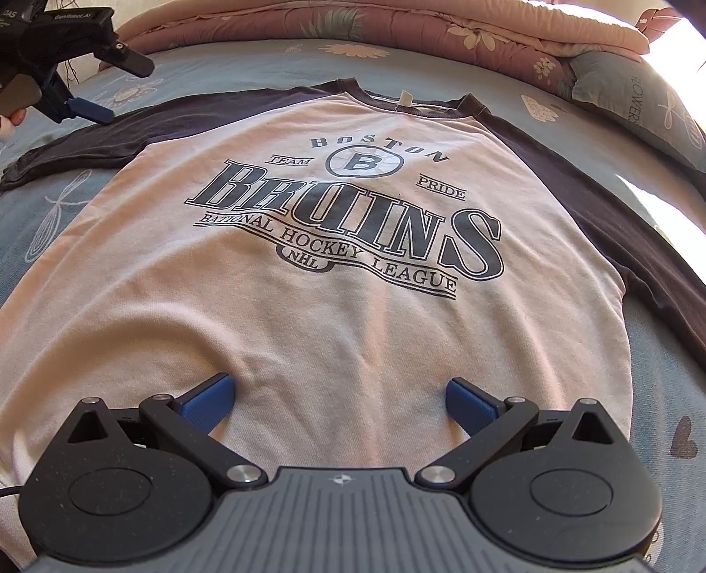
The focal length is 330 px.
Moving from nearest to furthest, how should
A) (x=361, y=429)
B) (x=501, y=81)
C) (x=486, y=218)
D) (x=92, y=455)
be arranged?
(x=92, y=455) < (x=361, y=429) < (x=486, y=218) < (x=501, y=81)

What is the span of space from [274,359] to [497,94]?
0.550m

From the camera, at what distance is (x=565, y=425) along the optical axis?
67 mm

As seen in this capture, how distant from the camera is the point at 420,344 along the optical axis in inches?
6.17

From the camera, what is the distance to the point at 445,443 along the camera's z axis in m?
0.131

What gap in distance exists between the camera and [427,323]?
164mm

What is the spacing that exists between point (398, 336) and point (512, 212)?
145 mm

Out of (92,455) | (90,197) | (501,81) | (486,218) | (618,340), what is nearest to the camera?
(92,455)

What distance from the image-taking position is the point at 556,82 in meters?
0.510

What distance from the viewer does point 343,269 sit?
0.595 ft

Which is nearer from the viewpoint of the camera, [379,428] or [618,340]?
[379,428]

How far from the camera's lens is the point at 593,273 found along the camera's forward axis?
185 millimetres

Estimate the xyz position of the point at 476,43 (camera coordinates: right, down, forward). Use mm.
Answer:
(311, -602, 536)

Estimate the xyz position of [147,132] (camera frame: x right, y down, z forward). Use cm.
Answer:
(-22.8, -20.0, 29.7)

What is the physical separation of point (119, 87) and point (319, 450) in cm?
81.8

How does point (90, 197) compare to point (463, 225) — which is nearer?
point (463, 225)

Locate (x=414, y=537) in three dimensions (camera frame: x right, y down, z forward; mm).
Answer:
(11, 36, 41)

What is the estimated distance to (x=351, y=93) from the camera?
34.6 centimetres

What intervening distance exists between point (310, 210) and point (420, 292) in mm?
87

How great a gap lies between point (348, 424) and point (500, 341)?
90 millimetres

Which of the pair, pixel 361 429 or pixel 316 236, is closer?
pixel 361 429

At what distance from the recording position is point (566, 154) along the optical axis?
0.313 meters

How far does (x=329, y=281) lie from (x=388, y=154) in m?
0.146
